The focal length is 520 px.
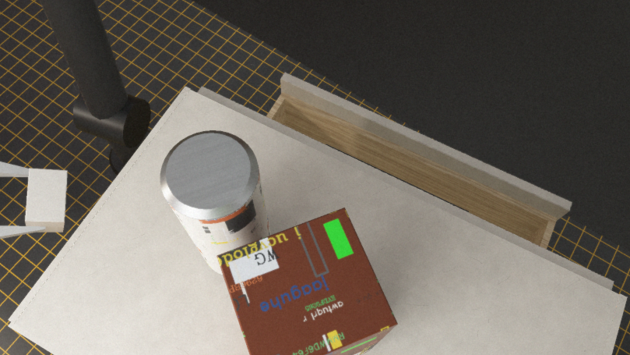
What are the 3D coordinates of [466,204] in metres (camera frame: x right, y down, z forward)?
(0.197, 0.035, 0.675)

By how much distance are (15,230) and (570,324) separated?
0.577 metres

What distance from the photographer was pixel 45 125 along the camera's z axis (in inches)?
31.18

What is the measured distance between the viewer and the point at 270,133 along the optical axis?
0.438 meters

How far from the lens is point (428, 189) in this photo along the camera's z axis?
2.265ft

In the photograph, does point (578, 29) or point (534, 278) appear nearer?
point (534, 278)

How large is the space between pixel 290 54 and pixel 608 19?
51.03 inches

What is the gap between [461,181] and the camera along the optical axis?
2.077 ft

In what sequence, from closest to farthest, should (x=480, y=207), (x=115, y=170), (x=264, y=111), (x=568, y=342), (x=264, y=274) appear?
(x=264, y=274)
(x=568, y=342)
(x=480, y=207)
(x=115, y=170)
(x=264, y=111)

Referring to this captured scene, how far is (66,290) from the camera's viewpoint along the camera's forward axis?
38.1cm

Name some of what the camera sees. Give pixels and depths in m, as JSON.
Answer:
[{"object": "box", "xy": [46, 199], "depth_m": 0.593}, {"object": "can", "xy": [216, 192], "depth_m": 0.270}]

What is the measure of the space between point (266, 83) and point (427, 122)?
1.152m

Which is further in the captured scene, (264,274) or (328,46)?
(328,46)

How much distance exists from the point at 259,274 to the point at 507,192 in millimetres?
441

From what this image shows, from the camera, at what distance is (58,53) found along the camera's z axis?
848mm

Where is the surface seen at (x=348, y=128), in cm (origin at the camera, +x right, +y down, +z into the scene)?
(4.3, -6.3, 65.9)

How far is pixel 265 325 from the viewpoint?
25.2cm

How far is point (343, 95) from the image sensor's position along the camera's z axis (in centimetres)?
82.5
